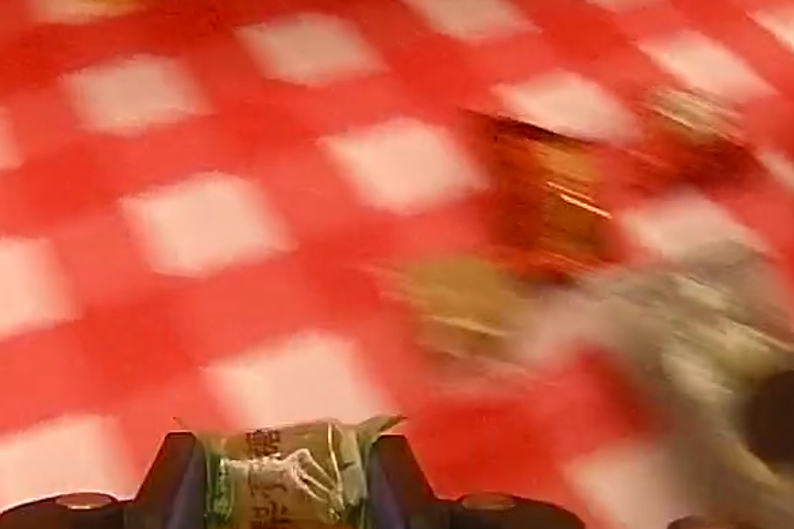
Toward which side of the frame must the red-wrapped snack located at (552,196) be moved to get to the green wrapper? Pick left or right.
A. left
B. right
A.
Is the gripper opening of 6 cm too narrow to fit around the red-wrapped snack?
A. No
B. Yes
A.
The green wrapper is the goal; which way does the red-wrapped snack move relative to the camera: farther or closer?
A. closer
B. farther
A.
